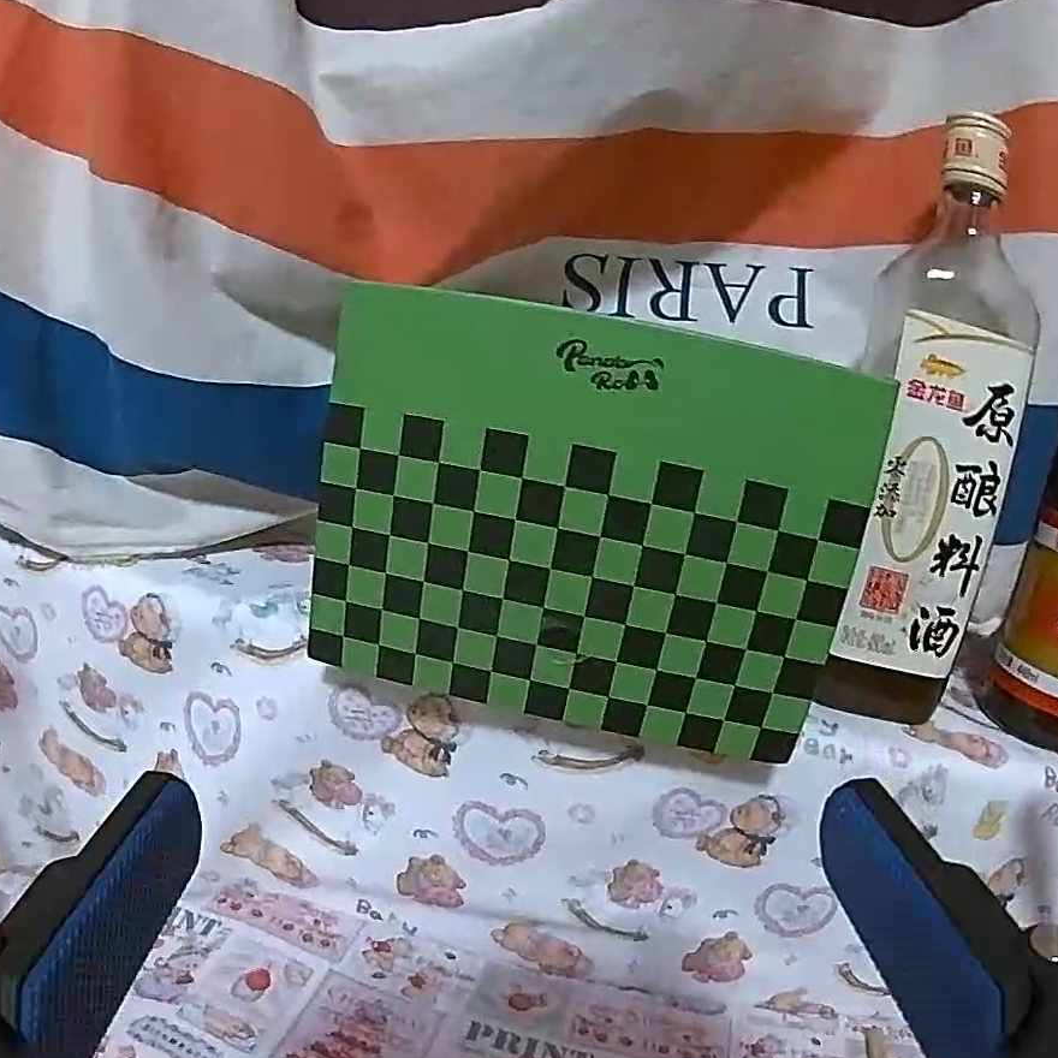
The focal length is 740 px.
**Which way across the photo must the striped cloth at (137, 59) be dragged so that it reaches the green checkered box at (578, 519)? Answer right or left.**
right

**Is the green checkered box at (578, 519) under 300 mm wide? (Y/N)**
Y

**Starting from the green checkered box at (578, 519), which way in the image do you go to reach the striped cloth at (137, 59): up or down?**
up

